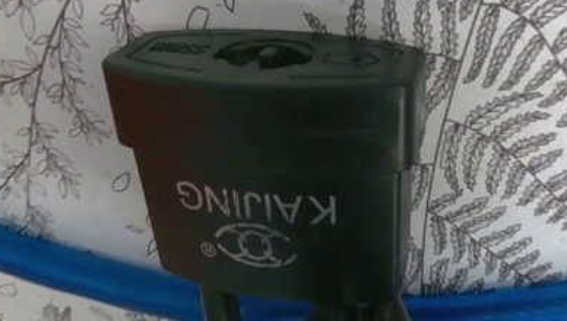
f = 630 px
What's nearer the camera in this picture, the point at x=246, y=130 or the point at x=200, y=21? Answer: The point at x=246, y=130.
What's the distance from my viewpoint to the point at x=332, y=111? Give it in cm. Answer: 10.6 centimeters.
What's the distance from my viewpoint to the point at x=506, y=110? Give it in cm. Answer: 12.2 centimeters.
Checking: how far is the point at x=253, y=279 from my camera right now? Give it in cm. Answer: 12.6 centimeters.
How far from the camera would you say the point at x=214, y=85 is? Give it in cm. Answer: 10.8 centimeters.
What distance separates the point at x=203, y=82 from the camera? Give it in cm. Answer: 10.9 centimeters.
